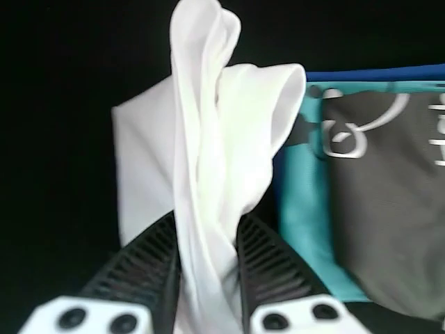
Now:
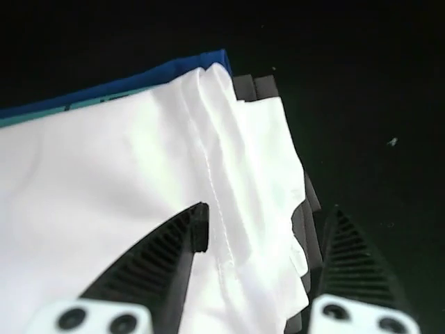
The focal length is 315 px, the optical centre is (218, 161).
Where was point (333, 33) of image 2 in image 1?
out of view
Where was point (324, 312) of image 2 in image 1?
on the gripper
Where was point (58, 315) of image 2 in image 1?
on the gripper
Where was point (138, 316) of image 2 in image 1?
on the gripper
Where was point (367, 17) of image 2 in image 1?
out of view
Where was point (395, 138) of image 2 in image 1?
out of view
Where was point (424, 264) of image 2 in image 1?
out of view
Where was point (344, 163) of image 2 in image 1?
out of view
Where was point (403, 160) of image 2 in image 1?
out of view
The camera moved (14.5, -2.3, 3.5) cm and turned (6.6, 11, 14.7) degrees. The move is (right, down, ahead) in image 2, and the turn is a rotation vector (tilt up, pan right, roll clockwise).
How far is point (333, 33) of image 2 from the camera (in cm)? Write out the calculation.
In image 1: out of view, so can't triangulate
Estimated depth ≈ 27.3 cm
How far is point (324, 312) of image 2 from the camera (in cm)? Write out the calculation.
In image 1: it moves with the camera, so can't triangulate
Estimated depth ≈ 7.8 cm
